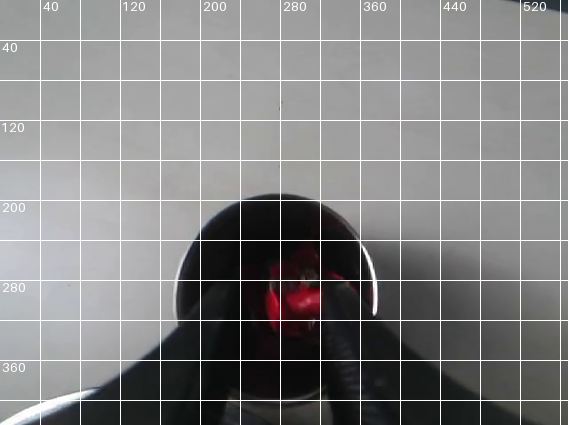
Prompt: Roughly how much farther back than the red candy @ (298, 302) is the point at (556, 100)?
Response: approximately 0.060 m

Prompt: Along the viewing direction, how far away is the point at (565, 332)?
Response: approximately 0.193 m

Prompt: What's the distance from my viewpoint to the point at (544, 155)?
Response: approximately 0.216 m

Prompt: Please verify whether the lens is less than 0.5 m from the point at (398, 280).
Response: yes

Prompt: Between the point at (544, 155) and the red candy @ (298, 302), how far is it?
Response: approximately 0.146 m

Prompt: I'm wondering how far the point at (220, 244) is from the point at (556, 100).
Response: approximately 0.184 m

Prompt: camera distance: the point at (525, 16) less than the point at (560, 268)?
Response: no

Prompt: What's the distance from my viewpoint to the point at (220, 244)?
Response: approximately 0.160 m

